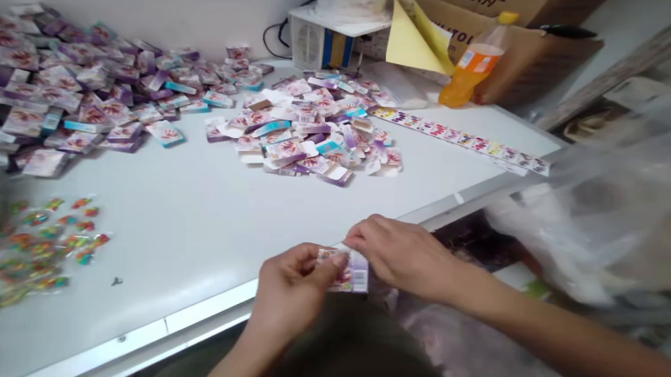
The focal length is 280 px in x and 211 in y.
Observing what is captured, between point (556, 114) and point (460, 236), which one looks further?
point (460, 236)

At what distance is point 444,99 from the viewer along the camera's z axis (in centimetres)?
65.9

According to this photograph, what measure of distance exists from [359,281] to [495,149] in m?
0.472

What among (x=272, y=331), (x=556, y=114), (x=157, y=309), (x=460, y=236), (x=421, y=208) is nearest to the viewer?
(x=272, y=331)

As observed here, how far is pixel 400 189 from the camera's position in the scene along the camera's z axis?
1.613 ft

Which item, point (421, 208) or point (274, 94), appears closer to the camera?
point (421, 208)

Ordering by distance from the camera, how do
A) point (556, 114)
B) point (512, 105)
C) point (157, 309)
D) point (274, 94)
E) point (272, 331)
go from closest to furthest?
point (272, 331) < point (157, 309) < point (274, 94) < point (556, 114) < point (512, 105)

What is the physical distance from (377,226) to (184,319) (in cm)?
27.5

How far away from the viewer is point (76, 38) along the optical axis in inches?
17.83

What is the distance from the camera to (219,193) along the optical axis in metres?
0.451

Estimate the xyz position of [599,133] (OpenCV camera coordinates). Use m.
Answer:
(0.516, -0.145, 0.550)

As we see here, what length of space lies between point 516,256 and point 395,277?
0.992m

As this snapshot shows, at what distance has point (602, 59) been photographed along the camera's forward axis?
2.065ft

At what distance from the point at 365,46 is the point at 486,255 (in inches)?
39.77

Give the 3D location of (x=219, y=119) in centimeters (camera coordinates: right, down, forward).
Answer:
(-24.4, -19.1, 54.8)

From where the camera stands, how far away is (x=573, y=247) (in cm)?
40.8

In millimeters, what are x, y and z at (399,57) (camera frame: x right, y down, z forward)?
(143, -389, 579)

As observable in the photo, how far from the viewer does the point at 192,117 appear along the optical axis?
55.5 cm

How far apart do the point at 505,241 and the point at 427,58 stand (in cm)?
85.2

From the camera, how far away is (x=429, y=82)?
737 mm

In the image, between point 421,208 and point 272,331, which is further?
point 421,208

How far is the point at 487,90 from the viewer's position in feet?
2.169

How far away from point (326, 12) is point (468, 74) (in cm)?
35.0
